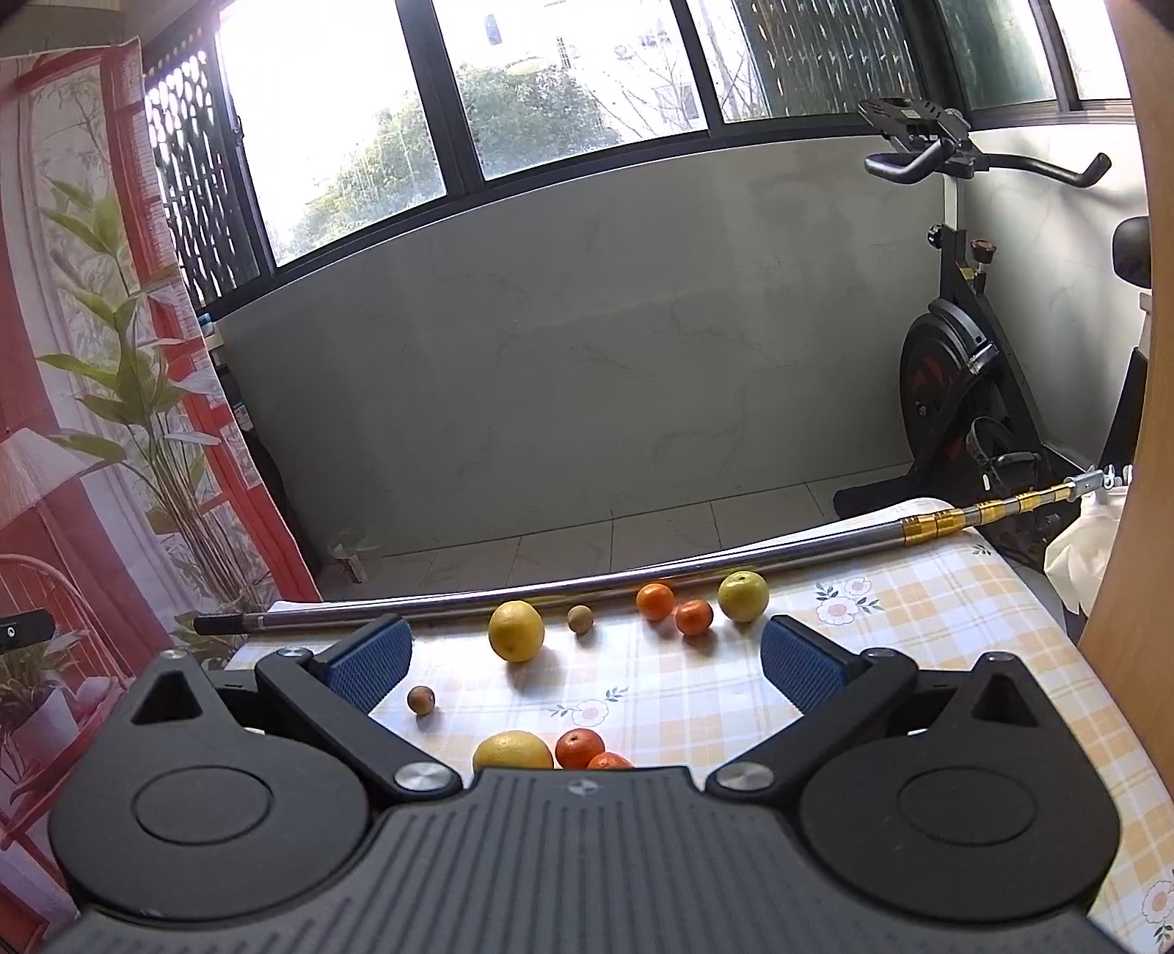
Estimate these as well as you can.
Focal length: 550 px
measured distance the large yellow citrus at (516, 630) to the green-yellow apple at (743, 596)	210 mm.
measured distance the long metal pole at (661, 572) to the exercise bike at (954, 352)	905 mm.
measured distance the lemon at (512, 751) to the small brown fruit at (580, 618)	186 mm.
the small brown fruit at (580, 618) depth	527 mm.
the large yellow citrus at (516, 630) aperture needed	53 mm.
